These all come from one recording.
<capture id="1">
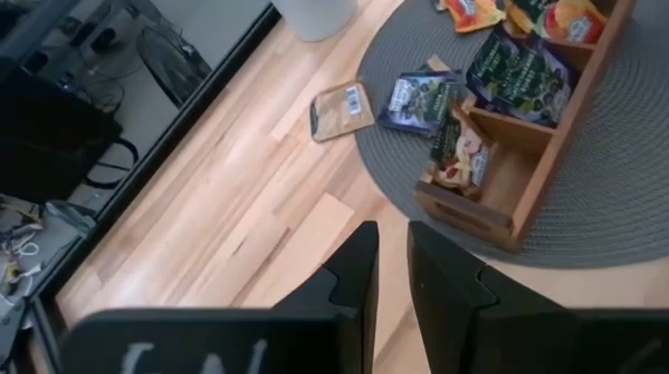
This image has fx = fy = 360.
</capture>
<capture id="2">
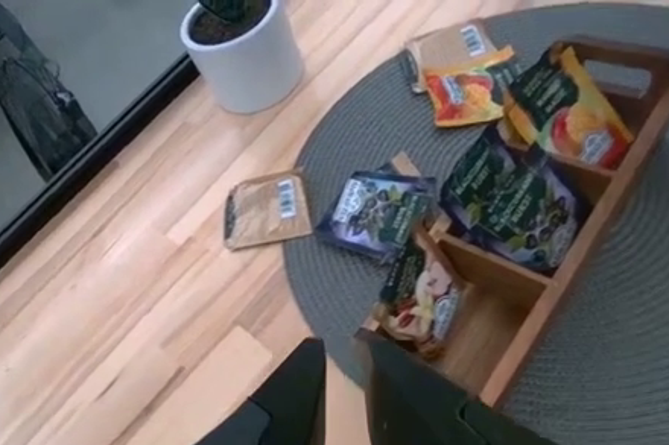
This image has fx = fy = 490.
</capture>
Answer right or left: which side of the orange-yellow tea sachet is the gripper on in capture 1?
Left.
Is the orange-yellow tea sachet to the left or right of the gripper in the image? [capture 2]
Right.
